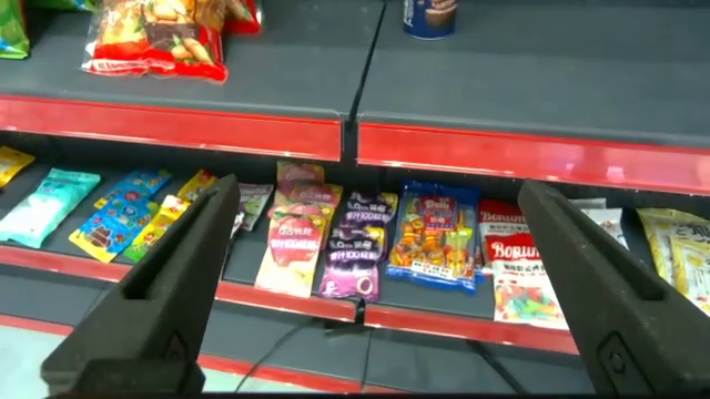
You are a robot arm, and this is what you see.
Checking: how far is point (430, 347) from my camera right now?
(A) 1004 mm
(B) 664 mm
(A) 1004 mm
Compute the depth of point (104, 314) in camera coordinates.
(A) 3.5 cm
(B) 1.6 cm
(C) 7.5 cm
(C) 7.5 cm
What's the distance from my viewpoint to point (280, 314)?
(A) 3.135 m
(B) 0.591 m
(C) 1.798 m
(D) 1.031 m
(D) 1.031 m
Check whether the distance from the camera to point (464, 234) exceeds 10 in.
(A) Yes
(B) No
(A) Yes
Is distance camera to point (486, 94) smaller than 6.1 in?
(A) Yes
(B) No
(B) No
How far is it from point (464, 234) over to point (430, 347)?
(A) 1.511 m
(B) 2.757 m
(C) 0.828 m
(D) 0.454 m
(D) 0.454 m
